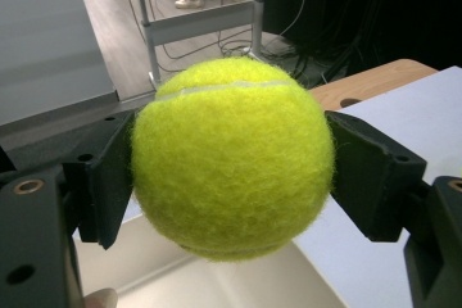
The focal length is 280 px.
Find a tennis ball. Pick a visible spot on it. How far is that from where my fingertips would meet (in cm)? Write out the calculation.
Where the fingertips would meet: at (222, 141), depth ≈ 10.8 cm
Tennis ball: at (231, 158), depth ≈ 7.9 cm
Forward = object depth - fingertip depth = 7.9 - 10.8 = -2.9 cm
Right of the fingertips ≈ 0.1 cm
Down from the fingertips ≈ 0.6 cm
Distance = √(forward² + right² + down²) = √((-2.9)² + 0.1² + 0.6²) = 3.0 cm
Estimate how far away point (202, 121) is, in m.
0.080
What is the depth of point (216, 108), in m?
0.079
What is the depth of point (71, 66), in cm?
155.2
